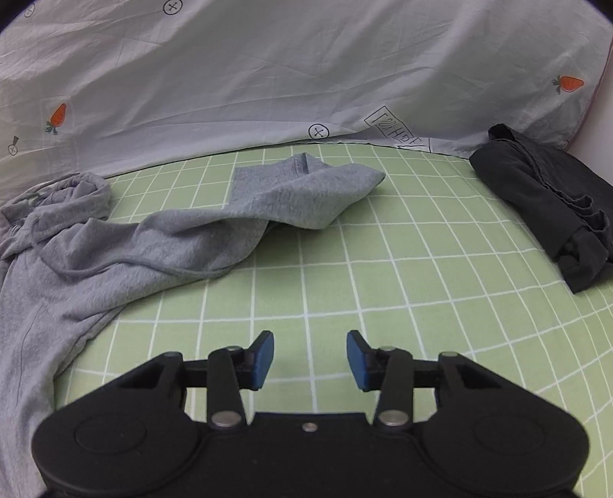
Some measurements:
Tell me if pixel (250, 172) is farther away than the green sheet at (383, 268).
Yes

